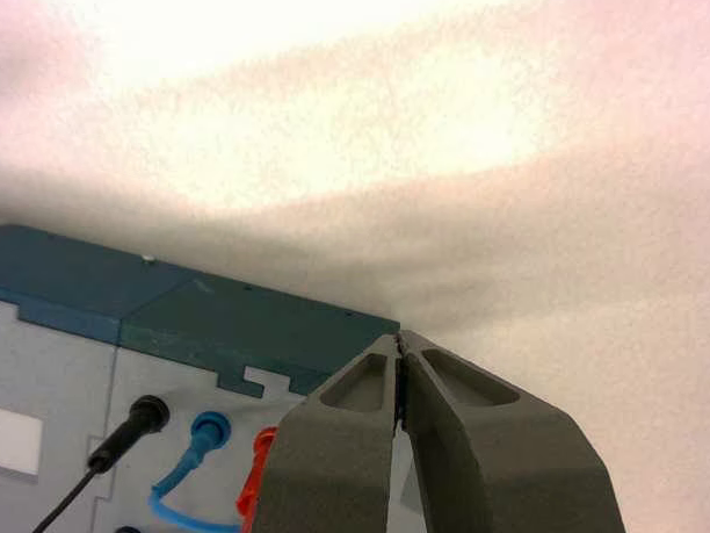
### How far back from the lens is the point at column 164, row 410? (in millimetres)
Approximately 174 millimetres.

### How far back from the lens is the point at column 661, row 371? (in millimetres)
Approximately 244 millimetres.

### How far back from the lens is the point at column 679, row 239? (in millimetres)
Approximately 230 millimetres.

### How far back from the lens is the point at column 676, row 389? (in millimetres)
Approximately 245 millimetres.

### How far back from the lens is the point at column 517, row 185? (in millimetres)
Approximately 232 millimetres.

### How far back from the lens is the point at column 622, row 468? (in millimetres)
Approximately 256 millimetres.

